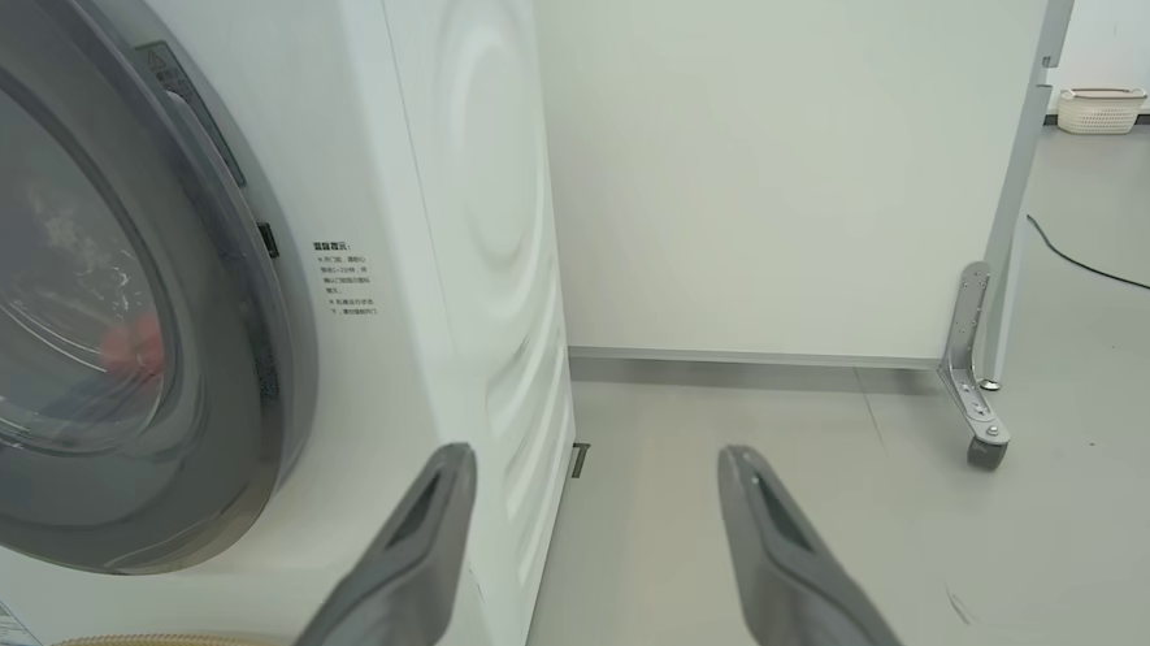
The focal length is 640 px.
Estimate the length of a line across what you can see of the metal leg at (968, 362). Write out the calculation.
Physical size ≈ 24.7 cm
Edge pixels: (960, 289), (981, 467)
Size in pixels = √((981 − 960)² + (467 − 289)²) = 179 px
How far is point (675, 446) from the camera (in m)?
0.914
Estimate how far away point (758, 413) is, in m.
0.967
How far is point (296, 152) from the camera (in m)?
0.322
